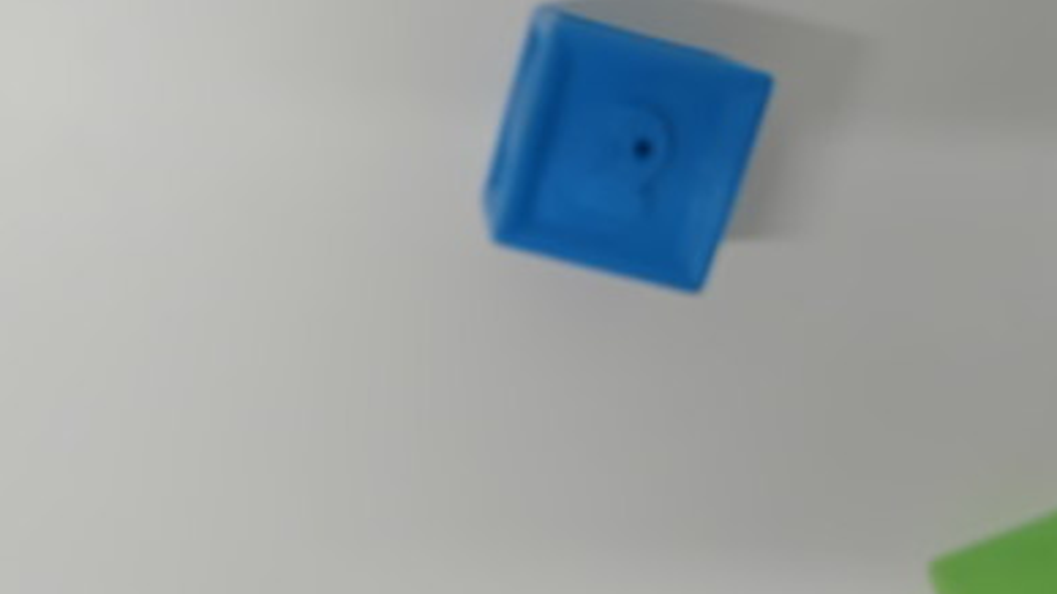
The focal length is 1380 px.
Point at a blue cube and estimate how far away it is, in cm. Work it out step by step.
Position in the image: (625, 143)
Endpoints: (590, 266), (656, 38)
Apparent size = √((656 − 590)² + (266 − 38)²) = 237 px
True size ≈ 5.5 cm
Distance from the camera = focal length × true size / apparent size = 1380 × 5.5 / 237 = 32.0 cm
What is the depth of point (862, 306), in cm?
38.8
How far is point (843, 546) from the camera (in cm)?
40.9
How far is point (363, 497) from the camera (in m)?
0.407
